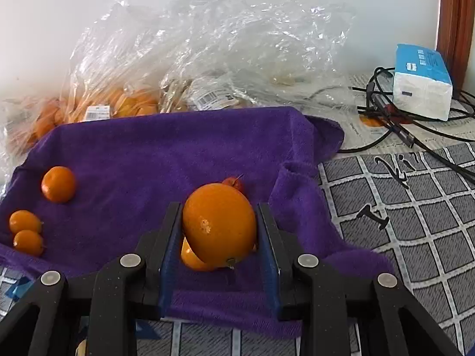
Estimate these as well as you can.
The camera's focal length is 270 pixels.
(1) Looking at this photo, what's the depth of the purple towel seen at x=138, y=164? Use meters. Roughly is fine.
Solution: Approximately 0.30 m.
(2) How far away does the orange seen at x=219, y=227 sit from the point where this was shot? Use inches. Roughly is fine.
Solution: It's about 4 in away.
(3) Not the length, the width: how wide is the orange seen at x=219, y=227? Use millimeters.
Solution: Probably around 29 mm.
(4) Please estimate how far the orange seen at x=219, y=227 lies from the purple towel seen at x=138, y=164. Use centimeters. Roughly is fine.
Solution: About 22 cm, straight-line.
